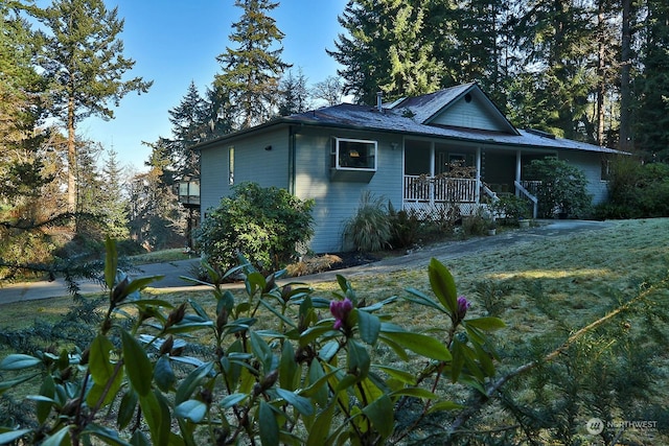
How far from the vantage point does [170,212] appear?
3481 centimetres

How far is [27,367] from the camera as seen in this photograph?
84 centimetres

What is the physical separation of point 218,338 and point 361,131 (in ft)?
39.6

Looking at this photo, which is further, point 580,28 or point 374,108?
point 580,28

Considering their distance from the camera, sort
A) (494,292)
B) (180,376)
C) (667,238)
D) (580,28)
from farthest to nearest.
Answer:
1. (580,28)
2. (667,238)
3. (180,376)
4. (494,292)

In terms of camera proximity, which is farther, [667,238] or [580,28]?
[580,28]

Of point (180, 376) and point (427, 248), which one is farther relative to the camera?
point (427, 248)

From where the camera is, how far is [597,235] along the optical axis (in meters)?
9.07

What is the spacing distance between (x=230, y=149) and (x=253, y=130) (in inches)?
121

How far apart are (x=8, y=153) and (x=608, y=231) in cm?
1789

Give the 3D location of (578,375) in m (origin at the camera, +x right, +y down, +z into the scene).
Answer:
(0.72, 0.45, 1.31)

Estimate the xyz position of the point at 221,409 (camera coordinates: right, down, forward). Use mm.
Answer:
(-223, 367, 868)

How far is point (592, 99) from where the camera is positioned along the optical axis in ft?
103

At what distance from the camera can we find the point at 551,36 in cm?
2769

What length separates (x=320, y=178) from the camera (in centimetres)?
1236

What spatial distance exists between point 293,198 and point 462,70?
24.7 m

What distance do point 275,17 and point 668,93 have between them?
81.9 ft

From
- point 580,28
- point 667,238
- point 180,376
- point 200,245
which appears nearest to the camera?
point 180,376

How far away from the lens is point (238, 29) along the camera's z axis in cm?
3175

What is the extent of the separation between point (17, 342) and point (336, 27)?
3472 cm

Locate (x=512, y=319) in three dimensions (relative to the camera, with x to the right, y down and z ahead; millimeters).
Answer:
(1628, 879, 4039)

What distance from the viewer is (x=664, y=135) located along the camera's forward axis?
24.0 meters

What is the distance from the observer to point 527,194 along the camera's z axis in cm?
1603
